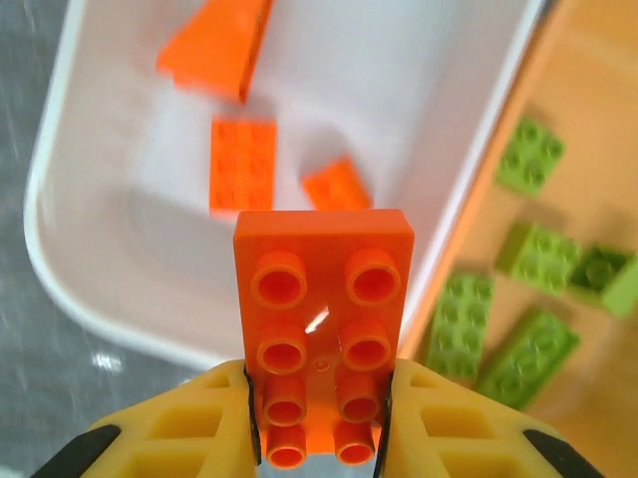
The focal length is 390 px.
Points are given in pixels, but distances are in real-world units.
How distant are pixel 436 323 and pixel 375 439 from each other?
14.7 centimetres

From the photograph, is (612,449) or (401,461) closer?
(401,461)

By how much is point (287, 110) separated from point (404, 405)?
0.578ft

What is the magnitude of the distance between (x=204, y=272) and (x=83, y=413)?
0.380 feet

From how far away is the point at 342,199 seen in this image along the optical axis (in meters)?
0.193

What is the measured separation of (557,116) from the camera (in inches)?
8.68

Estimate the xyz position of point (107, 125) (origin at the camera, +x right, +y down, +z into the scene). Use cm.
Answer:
(-9.4, -5.2, 17.7)

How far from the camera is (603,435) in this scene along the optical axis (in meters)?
0.222

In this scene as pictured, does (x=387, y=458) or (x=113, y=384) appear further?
(x=113, y=384)

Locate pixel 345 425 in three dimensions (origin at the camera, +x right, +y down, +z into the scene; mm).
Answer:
(7, 43, 90)

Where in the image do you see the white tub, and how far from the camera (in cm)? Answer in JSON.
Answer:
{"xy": [60, 279], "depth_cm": 15.6}

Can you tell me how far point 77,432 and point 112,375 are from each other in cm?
4.3

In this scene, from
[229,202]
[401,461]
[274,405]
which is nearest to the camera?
[401,461]

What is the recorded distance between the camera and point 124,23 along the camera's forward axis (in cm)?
16.5

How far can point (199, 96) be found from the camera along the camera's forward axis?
207mm

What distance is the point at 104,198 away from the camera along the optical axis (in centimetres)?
19.1

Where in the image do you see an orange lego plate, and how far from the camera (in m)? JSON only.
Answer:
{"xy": [322, 298], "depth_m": 0.075}

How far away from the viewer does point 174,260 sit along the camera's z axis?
219 mm

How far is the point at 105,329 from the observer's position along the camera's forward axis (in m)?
0.160
